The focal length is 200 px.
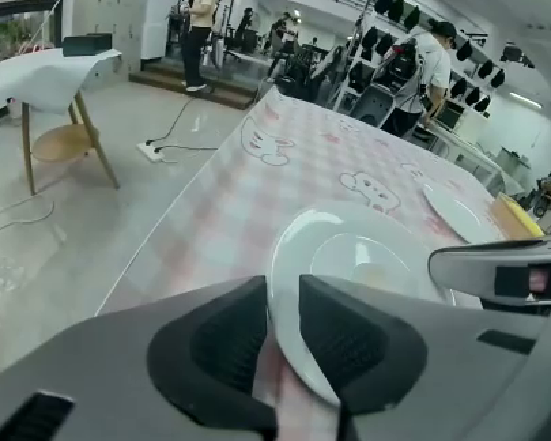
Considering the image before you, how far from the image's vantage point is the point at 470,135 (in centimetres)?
123.8

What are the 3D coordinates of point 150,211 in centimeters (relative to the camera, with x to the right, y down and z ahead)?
(-64.2, -2.6, 97.6)

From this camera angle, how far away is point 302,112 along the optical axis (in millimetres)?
410

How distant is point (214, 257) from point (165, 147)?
5.119 ft

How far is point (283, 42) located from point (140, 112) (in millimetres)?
2609

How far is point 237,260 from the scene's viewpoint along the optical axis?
139 mm

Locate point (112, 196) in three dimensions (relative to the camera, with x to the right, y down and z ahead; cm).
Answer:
(-87.9, -9.3, 94.5)

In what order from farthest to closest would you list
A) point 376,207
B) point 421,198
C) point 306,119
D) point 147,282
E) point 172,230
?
point 306,119 → point 421,198 → point 376,207 → point 172,230 → point 147,282

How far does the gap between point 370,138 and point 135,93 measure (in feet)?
8.93

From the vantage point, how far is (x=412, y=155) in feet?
1.42

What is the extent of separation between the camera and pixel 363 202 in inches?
9.21

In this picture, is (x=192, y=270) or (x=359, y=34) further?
(x=359, y=34)

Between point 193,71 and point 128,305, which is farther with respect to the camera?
point 193,71

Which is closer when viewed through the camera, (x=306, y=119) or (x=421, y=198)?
(x=421, y=198)

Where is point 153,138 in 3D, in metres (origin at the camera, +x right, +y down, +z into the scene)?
(-0.977, -0.614, 1.398)

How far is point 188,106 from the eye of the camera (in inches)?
76.90

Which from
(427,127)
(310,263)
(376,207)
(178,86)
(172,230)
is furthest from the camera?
(178,86)

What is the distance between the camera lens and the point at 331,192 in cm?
22.9

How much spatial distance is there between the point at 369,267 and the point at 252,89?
298.0 centimetres

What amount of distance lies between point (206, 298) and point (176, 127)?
192.1cm

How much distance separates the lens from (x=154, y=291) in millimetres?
100

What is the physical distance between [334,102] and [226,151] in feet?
8.43

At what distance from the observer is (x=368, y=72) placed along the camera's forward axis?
1.75 meters
